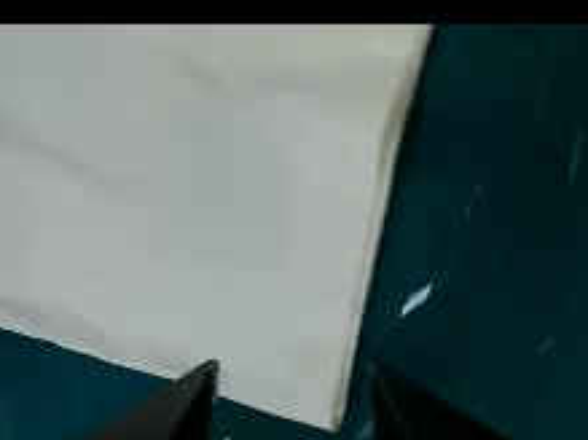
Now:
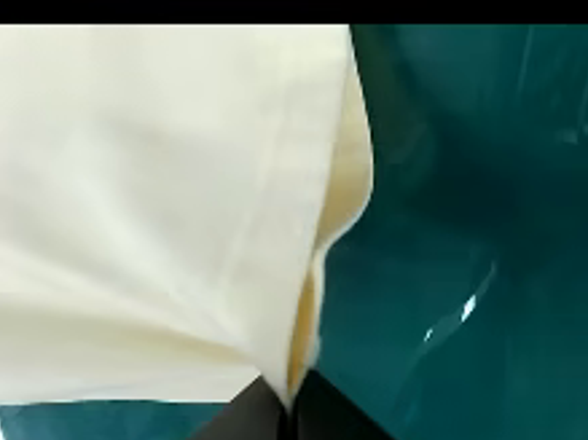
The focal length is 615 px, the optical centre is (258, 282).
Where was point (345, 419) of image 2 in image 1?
on the gripper
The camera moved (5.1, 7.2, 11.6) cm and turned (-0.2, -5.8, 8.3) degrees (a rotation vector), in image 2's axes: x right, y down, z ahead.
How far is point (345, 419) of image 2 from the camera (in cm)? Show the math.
Match in image 1: it moves with the camera, so can't triangulate
Estimated depth ≈ 15.0 cm
